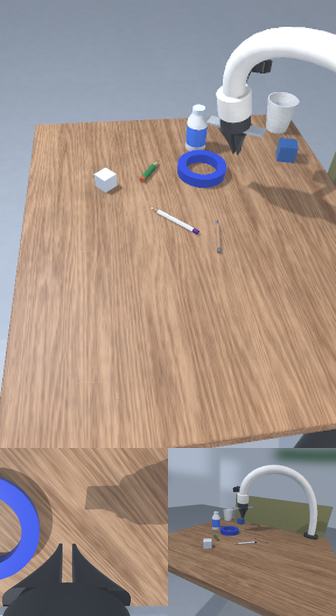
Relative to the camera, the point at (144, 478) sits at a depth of 25.2 cm.
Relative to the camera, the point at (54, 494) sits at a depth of 23.7 cm.
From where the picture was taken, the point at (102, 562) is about 27.2 cm away.
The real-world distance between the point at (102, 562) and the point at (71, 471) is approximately 12.1 cm.
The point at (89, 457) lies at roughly 23.3 cm from the camera.
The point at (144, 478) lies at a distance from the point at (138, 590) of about 15.1 cm.
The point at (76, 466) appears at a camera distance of 23.3 cm.
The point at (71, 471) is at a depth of 23.4 cm.
